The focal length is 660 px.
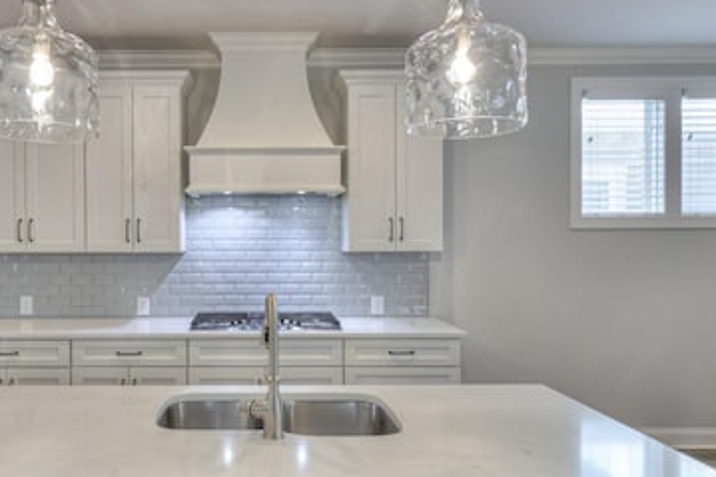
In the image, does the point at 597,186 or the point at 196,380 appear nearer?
the point at 196,380

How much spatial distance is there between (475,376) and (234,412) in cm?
258

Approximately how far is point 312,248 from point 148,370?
1307 millimetres

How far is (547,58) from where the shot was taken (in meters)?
4.43

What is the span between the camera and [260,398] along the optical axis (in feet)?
6.52

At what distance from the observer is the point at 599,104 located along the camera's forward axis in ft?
14.8

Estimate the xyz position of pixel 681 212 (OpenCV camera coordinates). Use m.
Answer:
(2.03, -0.16, 4.56)

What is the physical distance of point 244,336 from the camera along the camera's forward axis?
347 cm

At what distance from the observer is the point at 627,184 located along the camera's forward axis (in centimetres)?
453

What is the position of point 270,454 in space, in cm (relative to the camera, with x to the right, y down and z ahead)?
(-21, 51, 154)

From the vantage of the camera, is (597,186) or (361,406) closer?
(361,406)

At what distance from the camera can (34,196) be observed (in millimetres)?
3671

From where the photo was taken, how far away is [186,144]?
4.04 m

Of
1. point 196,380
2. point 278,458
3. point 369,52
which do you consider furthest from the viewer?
point 369,52

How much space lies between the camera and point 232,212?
13.5 feet

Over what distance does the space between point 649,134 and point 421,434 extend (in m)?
3.45

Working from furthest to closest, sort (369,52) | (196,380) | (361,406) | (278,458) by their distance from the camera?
(369,52) → (196,380) → (361,406) → (278,458)

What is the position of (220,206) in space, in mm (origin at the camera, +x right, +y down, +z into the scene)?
(-884, -202, 4102)

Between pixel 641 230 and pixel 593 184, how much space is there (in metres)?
0.42

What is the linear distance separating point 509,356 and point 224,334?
6.40 ft

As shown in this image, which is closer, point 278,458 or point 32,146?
point 278,458

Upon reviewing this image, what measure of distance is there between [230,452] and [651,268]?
372cm

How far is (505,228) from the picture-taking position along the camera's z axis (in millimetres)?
4440
